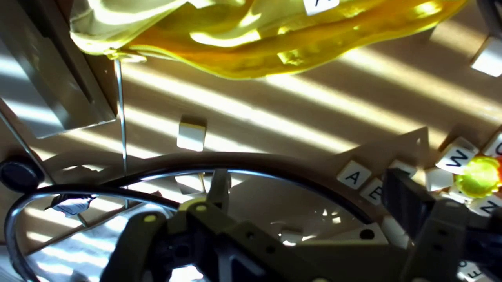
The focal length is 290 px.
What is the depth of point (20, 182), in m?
0.23
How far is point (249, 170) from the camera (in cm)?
21.4
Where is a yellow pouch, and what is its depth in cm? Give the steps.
Position in the image: (243, 47)
Opposite edges: (72, 39), (389, 39)
Span in pixels = 389 - 72 = 317 px
Real span: about 17.2 cm
Depth = focal length * real span / span in pixels = 290 * 17.2 / 317 = 15.7 cm
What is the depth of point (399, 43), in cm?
17.4
